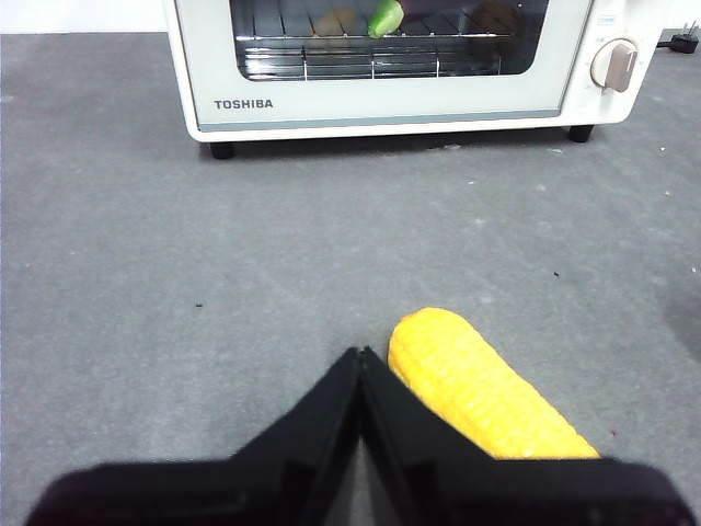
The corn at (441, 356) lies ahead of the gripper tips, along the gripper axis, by 7.7 centimeters.
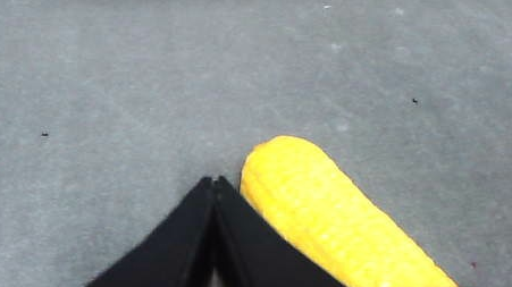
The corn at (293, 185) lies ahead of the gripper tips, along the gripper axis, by 7.5 centimeters.
